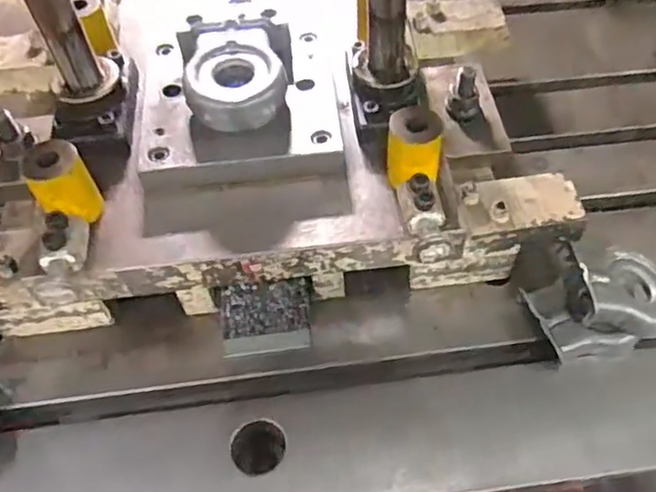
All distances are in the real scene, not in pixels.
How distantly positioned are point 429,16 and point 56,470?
663mm

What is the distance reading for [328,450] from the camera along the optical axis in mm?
610

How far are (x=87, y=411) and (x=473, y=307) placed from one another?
399mm

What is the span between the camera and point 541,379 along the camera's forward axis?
62.9 centimetres

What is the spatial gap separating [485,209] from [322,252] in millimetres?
169

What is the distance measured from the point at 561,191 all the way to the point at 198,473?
44.7cm

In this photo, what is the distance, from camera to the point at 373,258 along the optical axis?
623 millimetres

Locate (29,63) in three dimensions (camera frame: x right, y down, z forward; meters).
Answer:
(-0.361, -0.221, 0.812)

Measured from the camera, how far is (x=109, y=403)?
0.64m

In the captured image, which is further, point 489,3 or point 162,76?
point 489,3

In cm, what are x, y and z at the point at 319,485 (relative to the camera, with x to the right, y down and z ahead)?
(-0.6, 22.6, 59.8)

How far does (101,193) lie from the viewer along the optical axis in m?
0.65

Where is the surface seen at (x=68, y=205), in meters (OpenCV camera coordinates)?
(-0.235, -0.037, 0.603)

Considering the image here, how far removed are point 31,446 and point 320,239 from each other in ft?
1.09

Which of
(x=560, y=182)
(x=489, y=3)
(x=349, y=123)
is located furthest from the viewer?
(x=489, y=3)

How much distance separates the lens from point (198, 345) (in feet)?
2.18

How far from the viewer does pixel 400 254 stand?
62.5 centimetres

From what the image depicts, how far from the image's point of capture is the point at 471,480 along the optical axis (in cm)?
58.6

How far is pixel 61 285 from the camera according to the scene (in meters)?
0.56

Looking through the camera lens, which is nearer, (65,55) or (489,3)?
(65,55)

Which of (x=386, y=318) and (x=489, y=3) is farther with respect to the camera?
(x=489, y=3)

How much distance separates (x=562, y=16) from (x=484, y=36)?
212mm

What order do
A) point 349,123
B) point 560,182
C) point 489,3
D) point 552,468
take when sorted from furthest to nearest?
1. point 489,3
2. point 349,123
3. point 560,182
4. point 552,468
